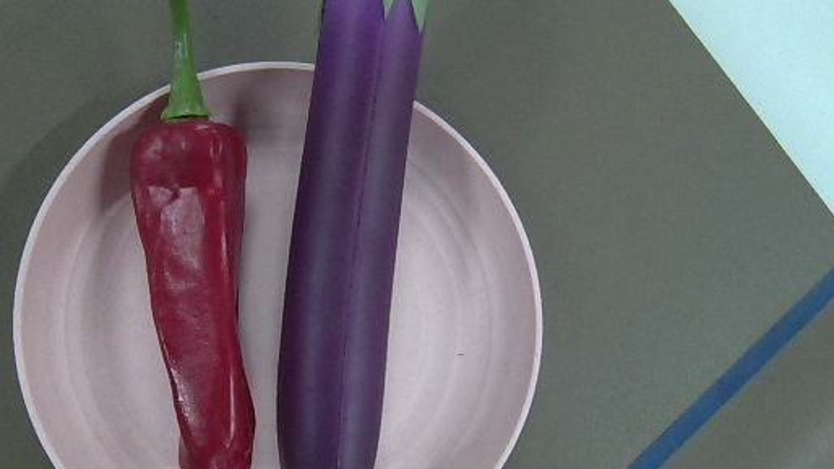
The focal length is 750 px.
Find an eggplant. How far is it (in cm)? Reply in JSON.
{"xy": [375, 0], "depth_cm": 25.7}
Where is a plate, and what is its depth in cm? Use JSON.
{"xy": [464, 336], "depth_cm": 31.1}
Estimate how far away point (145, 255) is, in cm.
27.1
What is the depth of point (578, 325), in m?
0.327
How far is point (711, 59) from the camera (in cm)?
34.1
